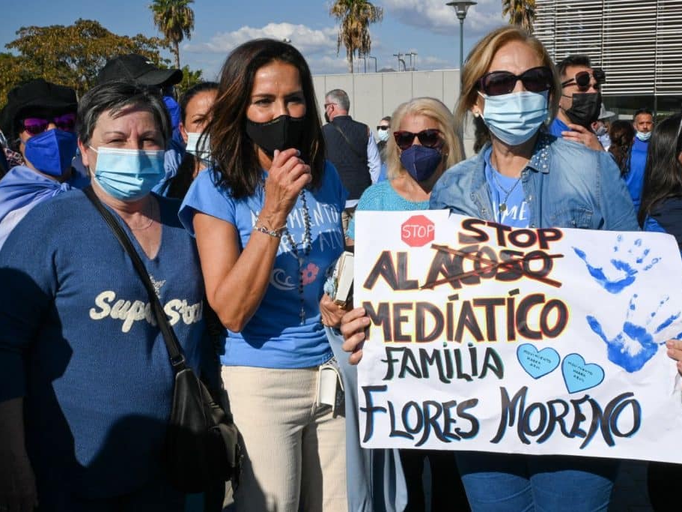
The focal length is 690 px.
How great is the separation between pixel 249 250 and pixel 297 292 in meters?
0.30

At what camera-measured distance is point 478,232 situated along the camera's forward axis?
2.15 metres

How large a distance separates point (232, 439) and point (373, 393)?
526mm

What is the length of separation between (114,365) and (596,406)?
4.99 feet

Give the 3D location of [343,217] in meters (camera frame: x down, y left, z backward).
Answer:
(-0.44, -0.03, -7.73)

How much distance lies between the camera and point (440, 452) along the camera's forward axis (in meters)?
3.46

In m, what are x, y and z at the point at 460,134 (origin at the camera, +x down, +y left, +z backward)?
(-0.62, -0.61, -3.50)

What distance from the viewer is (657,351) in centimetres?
204

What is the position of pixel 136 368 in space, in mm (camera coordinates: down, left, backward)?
(365, 664, -2253)

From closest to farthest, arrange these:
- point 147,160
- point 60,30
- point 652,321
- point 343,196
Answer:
point 652,321
point 147,160
point 343,196
point 60,30

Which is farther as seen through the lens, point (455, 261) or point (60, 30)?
point (60, 30)

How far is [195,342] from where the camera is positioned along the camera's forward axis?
8.00 feet

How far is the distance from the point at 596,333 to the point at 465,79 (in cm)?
100

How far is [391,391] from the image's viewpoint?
220 cm

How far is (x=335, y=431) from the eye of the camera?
2607mm

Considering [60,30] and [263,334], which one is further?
[60,30]

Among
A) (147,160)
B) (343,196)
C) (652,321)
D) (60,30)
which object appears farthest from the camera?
(60,30)

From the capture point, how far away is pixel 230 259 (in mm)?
2330

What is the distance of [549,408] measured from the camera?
2.12 metres

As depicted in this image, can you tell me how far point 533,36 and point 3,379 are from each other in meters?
2.13

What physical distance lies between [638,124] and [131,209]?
901 centimetres

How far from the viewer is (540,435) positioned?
2.12m

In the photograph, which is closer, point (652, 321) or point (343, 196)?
point (652, 321)
